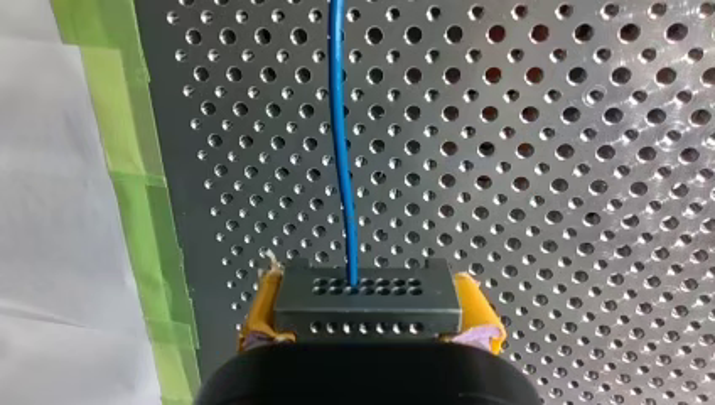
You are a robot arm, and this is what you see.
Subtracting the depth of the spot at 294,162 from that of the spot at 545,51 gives -5.8 cm.
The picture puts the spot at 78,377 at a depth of 47.1 cm.
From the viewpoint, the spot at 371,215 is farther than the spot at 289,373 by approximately 23.5 cm.
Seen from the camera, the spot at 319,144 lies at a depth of 29.6 cm.
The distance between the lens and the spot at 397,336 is 11.0 cm.
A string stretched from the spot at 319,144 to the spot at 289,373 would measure 22.8 cm.
